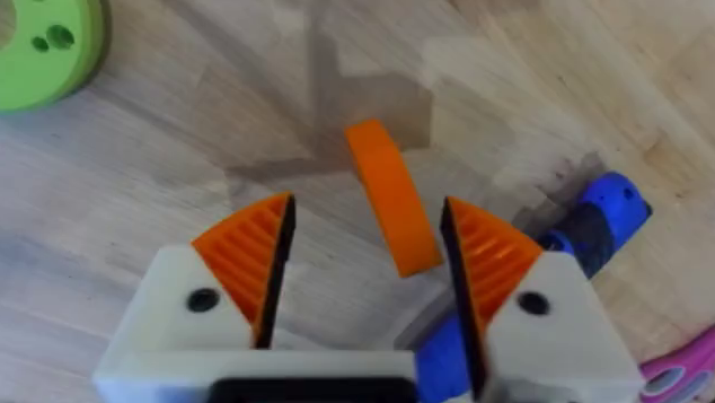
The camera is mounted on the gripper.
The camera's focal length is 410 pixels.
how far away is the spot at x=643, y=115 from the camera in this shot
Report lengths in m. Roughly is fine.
0.27 m

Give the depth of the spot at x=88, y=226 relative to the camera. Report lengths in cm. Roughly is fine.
23 cm

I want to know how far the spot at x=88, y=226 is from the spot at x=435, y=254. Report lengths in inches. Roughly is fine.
8 in

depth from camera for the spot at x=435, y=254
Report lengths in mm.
192 mm

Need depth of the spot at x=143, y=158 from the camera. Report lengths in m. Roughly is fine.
0.22 m

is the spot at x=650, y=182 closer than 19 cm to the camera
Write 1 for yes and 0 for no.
0

